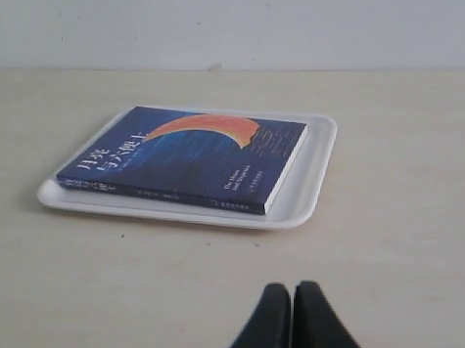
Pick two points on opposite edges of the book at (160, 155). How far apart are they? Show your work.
True size ~ 21.3 cm
Endpoints: (86, 148), (289, 169)
Size in pixels = sqrt((289 - 86)**2 + (169 - 148)**2) = 204 px
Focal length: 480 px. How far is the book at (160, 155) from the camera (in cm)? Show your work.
Distance from the camera = focal length * true size / size in pixels = 480 * 21.3 / 204 = 50.1 cm
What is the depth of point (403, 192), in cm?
43.2
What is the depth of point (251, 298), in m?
0.344
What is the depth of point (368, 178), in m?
0.452
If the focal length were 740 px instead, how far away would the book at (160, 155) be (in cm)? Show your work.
Distance from the camera = focal length * true size / size in pixels = 740 * 21.3 / 204 = 77.3 cm
